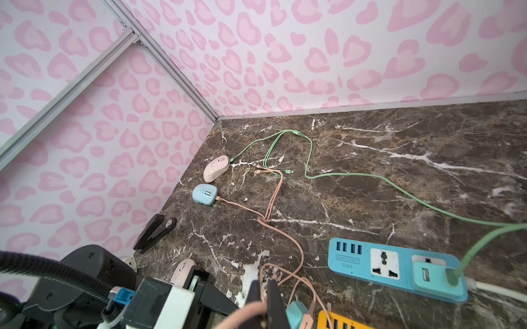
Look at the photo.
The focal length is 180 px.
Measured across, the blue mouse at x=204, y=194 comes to 2.2 inches.
